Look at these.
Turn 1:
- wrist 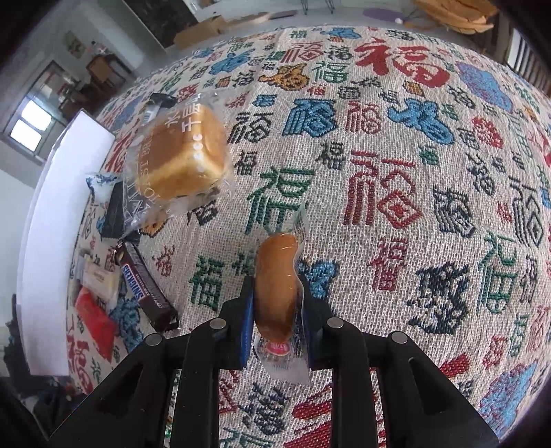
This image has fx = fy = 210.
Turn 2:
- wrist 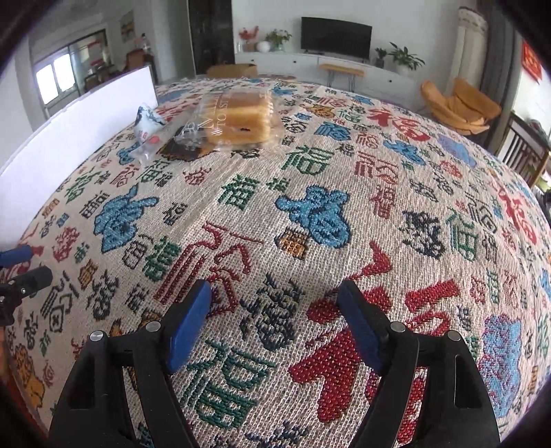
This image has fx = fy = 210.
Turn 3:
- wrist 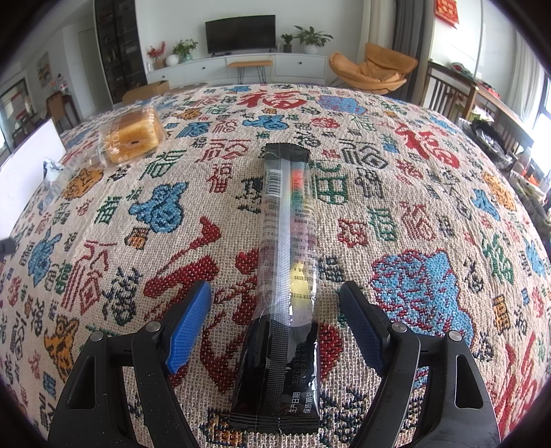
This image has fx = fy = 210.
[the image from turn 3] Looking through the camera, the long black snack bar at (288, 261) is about 11 centimetres away.
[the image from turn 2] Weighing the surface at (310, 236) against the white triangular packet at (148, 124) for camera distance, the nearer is the surface at (310, 236).
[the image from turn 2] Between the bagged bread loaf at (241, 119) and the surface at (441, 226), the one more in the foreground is the surface at (441, 226).
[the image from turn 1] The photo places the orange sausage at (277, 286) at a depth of 10 centimetres.
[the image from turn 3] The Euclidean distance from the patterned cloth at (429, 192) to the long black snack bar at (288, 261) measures 16 centimetres.
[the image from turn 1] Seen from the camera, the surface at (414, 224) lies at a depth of 11 centimetres.
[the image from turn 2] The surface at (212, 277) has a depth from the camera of 12 centimetres.
